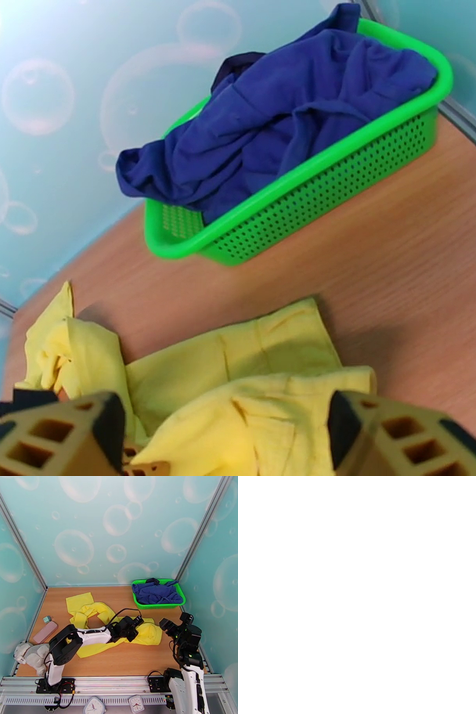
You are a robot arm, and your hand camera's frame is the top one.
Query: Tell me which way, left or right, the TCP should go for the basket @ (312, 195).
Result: Right
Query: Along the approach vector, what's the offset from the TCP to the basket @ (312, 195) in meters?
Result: 0.232 meters
